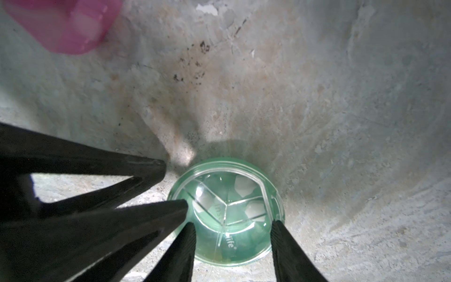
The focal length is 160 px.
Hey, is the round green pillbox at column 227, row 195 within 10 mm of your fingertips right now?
No.
